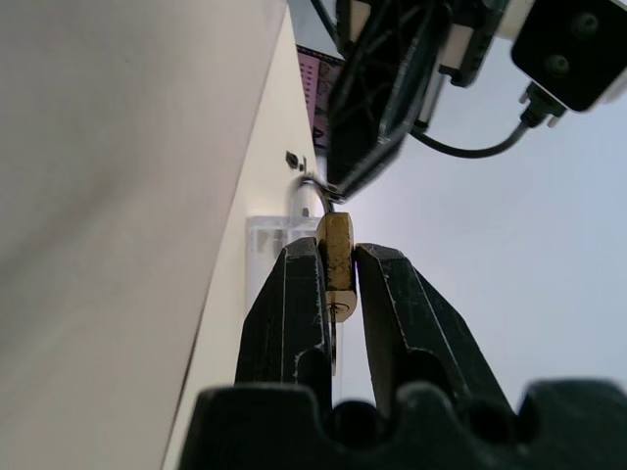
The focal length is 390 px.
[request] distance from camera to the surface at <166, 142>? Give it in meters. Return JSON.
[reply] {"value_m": 0.227}
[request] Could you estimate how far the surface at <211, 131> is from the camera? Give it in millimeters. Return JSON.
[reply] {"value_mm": 290}
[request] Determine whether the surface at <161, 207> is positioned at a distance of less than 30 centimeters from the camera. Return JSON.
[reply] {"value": true}
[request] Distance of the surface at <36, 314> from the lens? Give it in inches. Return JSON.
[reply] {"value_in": 5.7}
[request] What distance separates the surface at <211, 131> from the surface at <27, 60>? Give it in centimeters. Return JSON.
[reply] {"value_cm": 15.7}
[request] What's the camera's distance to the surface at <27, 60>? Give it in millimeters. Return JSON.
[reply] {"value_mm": 136}
